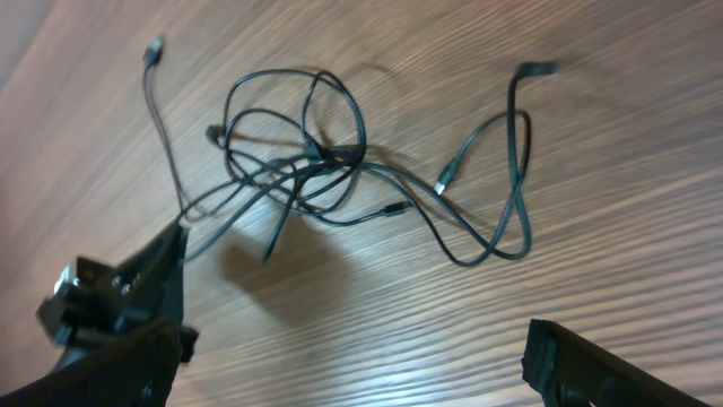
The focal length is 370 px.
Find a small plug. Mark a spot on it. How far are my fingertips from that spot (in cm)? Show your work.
Where the fingertips would meet: at (357, 337), depth ≈ 9.5 cm
Small plug: at (154, 51), depth ≈ 40.9 cm
Forward = object depth - fingertip depth = 40.9 - 9.5 = 31.4 cm
Right of the fingertips ≈ -22.9 cm
Down from the fingertips ≈ -20.5 cm
Total distance = sqrt(forward^2 + right^2 + down^2) = sqrt(31.4^2 + (-22.9)^2 + (-20.5)^2) = 43.9 cm
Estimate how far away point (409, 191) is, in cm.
29.2
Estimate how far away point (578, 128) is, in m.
0.236
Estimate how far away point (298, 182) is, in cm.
34.0
